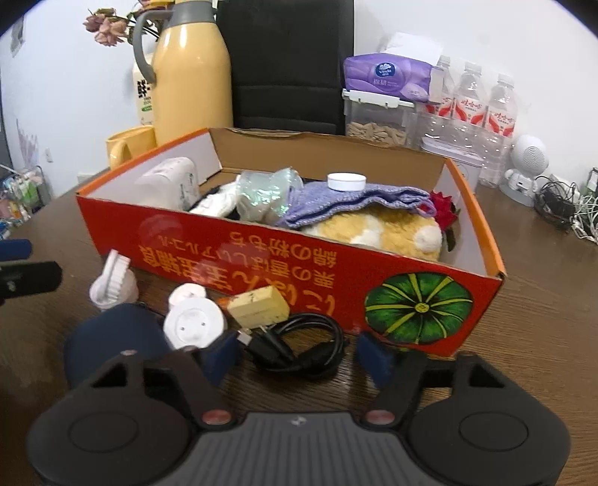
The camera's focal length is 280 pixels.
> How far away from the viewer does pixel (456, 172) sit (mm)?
Looks like 234 mm.
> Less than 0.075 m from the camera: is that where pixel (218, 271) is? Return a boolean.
False
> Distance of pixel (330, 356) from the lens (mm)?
Depth: 145 mm.
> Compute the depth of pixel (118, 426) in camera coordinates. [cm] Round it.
Pixel (118, 426) sits about 4 cm away.
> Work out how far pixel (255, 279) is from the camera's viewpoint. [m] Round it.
Depth: 0.17 m.
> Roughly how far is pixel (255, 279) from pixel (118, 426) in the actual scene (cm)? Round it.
It's about 13 cm.
